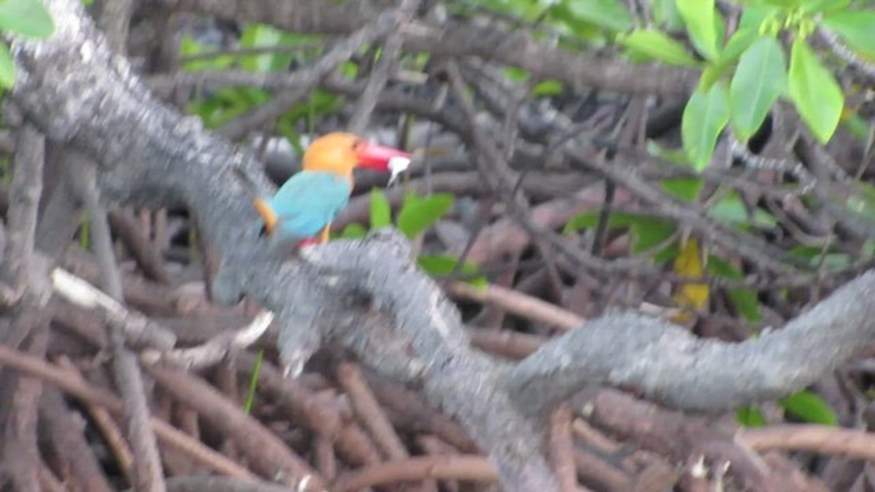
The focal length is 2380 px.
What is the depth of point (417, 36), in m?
4.177
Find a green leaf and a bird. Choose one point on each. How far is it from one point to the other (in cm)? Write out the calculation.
Green leaf: pixel (814, 92), depth ≈ 328.4 cm
Bird: pixel (323, 186), depth ≈ 329.2 cm
Offset in the image plane ≈ 69.1 cm
Depth offset = 329.2 - 328.4 = 0.8 cm
Straight-line distance = √(offset in the image plane² + depth offset²) = √(69.1² + 0.8²) = 69.1 cm
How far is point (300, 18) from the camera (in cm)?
422.8
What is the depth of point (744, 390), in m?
3.080
